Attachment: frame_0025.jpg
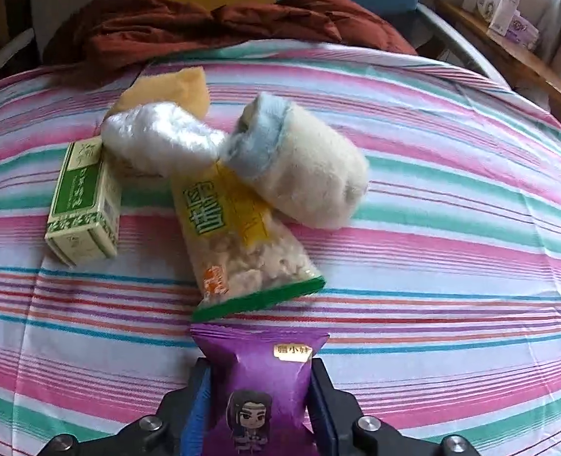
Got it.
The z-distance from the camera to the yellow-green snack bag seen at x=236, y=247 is 5 inches.
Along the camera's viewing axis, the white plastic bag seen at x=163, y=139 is 5 inches out.
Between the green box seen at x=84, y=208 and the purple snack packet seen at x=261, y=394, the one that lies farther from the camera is the green box.
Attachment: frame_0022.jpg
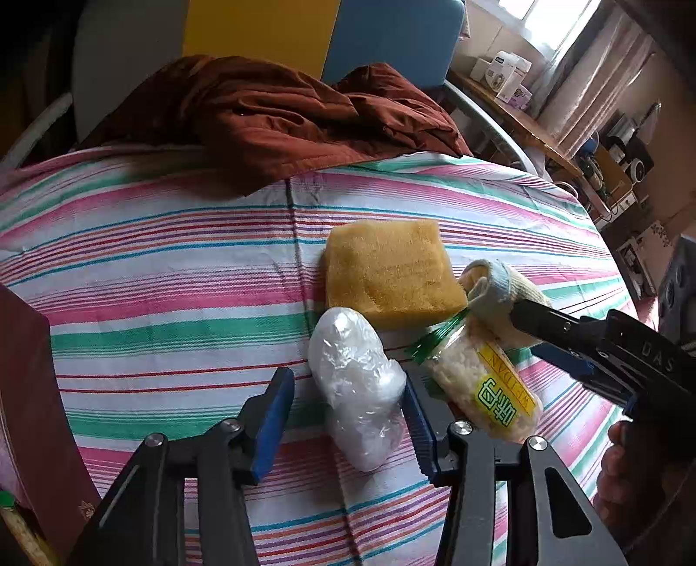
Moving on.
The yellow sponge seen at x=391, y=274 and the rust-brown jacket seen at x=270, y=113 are 6 inches apart.
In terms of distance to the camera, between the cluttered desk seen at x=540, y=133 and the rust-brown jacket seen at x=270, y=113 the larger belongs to the cluttered desk.
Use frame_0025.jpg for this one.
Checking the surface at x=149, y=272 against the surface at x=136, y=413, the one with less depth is the surface at x=136, y=413.
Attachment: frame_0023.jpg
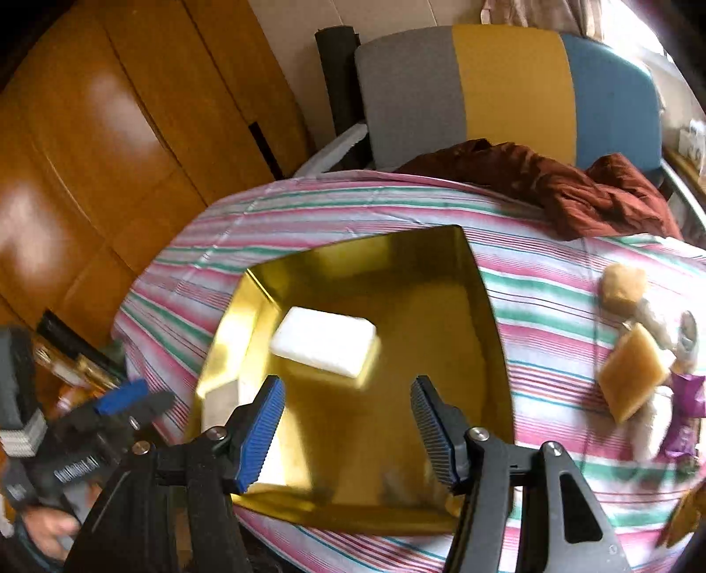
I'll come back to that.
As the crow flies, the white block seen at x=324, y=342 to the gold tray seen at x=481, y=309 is 6 inches.
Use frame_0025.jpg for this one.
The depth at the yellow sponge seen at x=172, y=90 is 7 inches.
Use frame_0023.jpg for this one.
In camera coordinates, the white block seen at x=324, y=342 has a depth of 11 inches.
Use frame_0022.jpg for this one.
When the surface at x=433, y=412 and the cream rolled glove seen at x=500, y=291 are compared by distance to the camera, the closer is the surface at x=433, y=412.
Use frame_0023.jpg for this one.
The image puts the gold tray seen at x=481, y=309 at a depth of 9 inches.
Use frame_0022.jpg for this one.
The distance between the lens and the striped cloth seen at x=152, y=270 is 5 inches.
